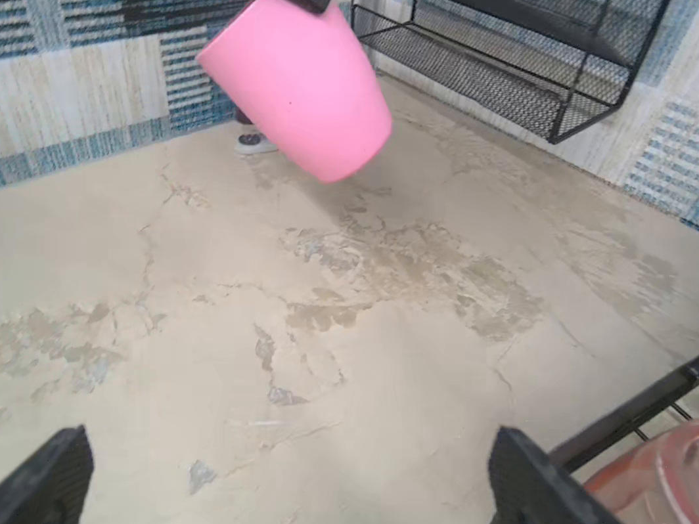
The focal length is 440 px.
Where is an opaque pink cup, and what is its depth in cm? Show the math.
Location: (286, 60)
Edges: (244, 9), (376, 152)
Span in the image = √((376 − 244)² + (152 − 9)²) = 195 px
Physical span ≈ 9.8 cm
Distance from the camera = focal length × physical span / span in the image = 440 × 9.8 / 195 = 22.1 cm
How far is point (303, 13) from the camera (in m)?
0.209
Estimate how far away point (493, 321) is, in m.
0.371
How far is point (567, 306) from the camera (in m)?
0.385
